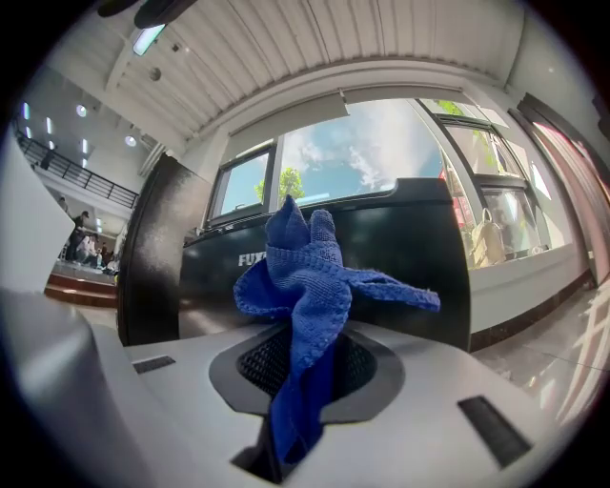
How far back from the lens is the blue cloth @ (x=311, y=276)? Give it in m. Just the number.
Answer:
0.087
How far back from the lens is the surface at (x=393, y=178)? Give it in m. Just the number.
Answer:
0.959
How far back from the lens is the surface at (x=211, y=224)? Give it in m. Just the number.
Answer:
1.490
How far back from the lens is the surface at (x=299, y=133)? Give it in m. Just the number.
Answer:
1.321
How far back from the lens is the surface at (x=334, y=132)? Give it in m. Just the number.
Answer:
1.189
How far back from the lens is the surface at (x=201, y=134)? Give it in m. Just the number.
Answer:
1.728
